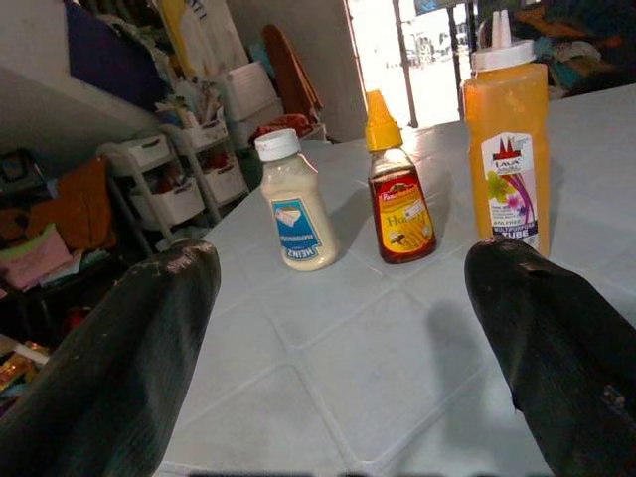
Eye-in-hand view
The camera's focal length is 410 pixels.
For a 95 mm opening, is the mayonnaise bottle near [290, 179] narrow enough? Yep
